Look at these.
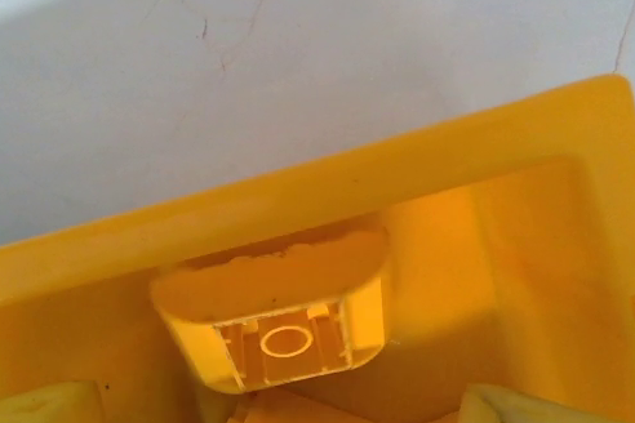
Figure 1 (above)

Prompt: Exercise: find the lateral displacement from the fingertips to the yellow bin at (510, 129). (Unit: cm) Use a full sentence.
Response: Measured sideways from the fingers, the position of the yellow bin at (510, 129) is 3.3 cm to the right.

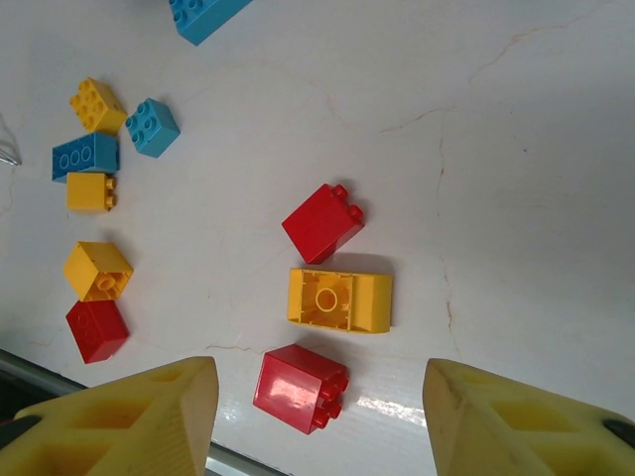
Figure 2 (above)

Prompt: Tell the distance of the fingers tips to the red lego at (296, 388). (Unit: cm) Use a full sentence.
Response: Distance from the claw tips to the red lego at (296, 388) is estimated at 12.5 cm.

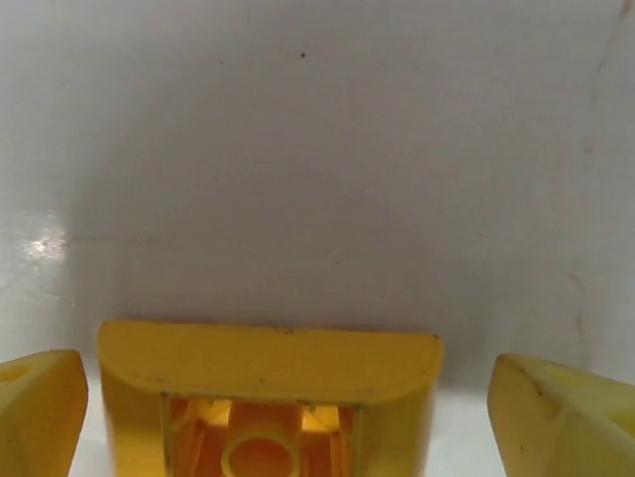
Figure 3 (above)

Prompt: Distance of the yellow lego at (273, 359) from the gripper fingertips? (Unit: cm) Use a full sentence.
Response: The Euclidean distance from the gripper fingertips to the yellow lego at (273, 359) is 1.1 cm.

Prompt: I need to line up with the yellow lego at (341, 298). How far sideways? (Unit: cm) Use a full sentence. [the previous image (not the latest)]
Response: Seen from the wrist camera, the yellow lego at (341, 298) is offset from the fingertips by 1.2 cm to the right.

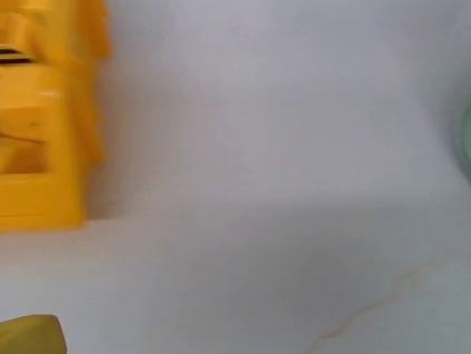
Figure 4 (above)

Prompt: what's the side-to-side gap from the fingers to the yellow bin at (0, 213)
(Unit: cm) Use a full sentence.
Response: With respect to the gripper tips, the lateral displacement of the yellow bin at (0, 213) is 12.9 cm to the left.

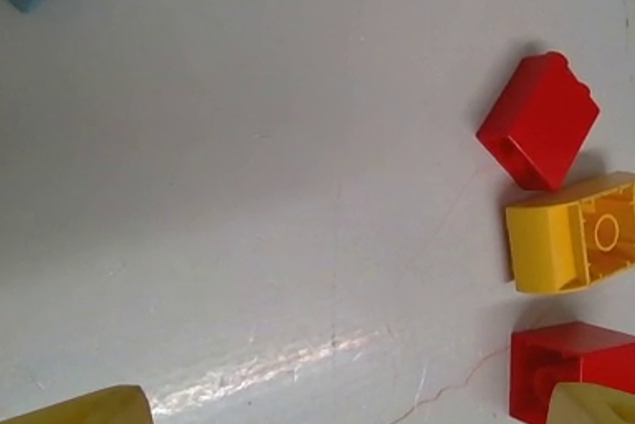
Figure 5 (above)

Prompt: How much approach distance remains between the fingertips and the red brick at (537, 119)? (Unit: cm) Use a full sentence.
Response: Looking down the gripper's axis, the fingertips are behind the red brick at (537, 119) by 14.0 cm.

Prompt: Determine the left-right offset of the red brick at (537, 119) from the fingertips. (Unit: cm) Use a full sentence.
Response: For the fingers to line up with the red brick at (537, 119), the hand should shift 6.6 cm to the right.

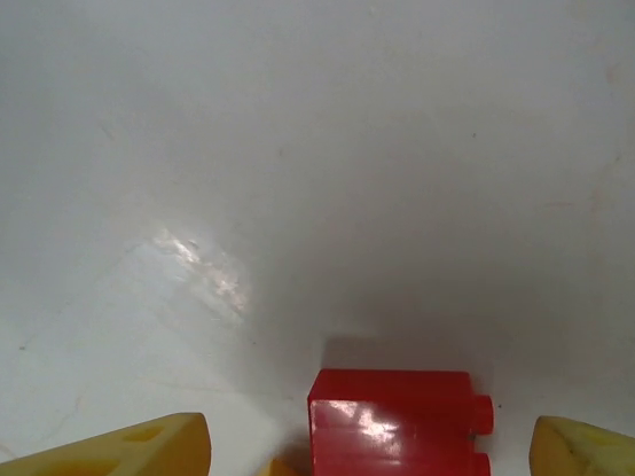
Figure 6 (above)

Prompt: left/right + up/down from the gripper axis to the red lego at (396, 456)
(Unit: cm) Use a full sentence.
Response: The in-plane displacement between the gripper axis and the red lego at (396, 456) amounts to 0.6 cm to the right and 1.2 cm down.

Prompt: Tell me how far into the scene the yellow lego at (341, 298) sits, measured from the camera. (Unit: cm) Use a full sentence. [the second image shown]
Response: The yellow lego at (341, 298) has a depth from the camera of 21.5 cm.

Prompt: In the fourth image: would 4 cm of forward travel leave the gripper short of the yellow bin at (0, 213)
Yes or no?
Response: Yes

